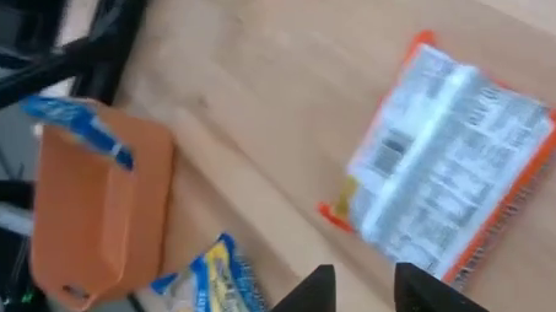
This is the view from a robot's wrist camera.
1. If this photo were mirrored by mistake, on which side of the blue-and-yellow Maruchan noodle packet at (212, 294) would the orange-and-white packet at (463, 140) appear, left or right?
Left
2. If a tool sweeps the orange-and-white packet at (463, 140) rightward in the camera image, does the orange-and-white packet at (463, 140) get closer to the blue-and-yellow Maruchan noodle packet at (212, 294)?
No
